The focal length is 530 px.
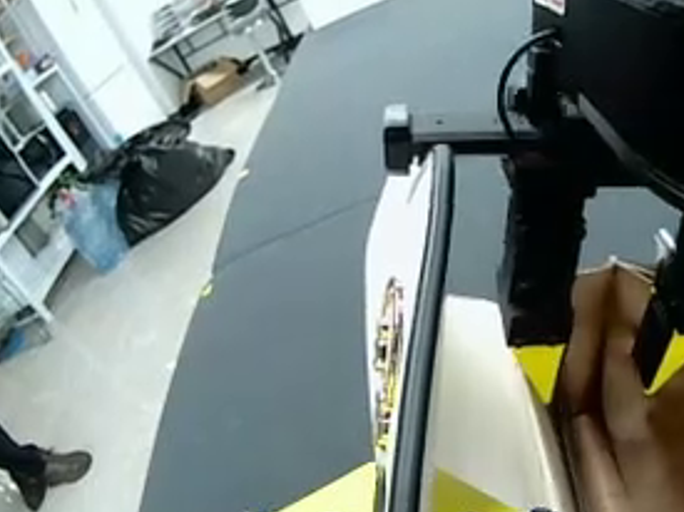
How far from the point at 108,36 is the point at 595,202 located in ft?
16.78

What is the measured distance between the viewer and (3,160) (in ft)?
10.46

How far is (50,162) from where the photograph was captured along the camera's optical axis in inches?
140.57

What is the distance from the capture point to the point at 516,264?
16.8 centimetres

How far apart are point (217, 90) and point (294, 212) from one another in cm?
479.0

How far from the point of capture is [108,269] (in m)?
3.10

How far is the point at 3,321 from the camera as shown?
2915 mm

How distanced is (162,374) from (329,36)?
1.41 metres

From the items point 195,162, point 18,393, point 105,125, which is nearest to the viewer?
point 18,393

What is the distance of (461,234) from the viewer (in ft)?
1.48

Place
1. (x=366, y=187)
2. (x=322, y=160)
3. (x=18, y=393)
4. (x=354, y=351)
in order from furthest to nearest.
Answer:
(x=18, y=393) → (x=322, y=160) → (x=366, y=187) → (x=354, y=351)

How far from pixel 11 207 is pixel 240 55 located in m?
2.91

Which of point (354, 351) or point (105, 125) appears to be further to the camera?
point (105, 125)

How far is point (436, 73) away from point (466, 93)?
0.403 feet

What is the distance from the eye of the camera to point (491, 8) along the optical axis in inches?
36.41

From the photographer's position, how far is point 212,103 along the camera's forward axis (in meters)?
5.03

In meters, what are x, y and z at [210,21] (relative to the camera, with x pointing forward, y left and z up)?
(4.732, 1.338, 2.309)

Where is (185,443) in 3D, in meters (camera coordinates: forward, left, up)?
(0.415, 0.136, -0.157)

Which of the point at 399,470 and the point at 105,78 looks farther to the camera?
the point at 105,78

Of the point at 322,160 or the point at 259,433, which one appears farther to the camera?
the point at 322,160

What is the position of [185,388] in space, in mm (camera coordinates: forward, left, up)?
(472, 150, -123)

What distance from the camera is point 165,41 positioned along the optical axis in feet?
16.20

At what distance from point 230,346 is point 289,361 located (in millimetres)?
83
